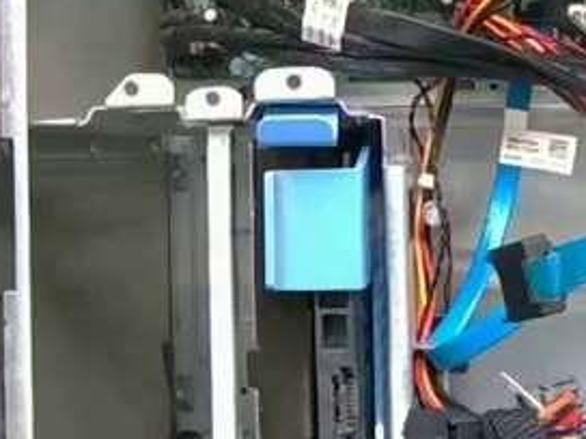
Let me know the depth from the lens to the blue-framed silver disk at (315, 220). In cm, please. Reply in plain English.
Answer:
In this image, the depth of the blue-framed silver disk at (315, 220) is roughly 18.7cm.
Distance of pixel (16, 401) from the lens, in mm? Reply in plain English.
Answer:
Pixel (16, 401) appears at a camera distance of 191mm.
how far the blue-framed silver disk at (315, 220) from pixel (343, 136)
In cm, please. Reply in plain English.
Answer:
The segment joining the blue-framed silver disk at (315, 220) and pixel (343, 136) has a length of 2.0cm.
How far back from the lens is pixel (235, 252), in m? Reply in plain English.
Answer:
The depth of pixel (235, 252) is 0.196m.
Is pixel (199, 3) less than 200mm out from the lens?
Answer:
no
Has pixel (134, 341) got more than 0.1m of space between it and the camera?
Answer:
yes
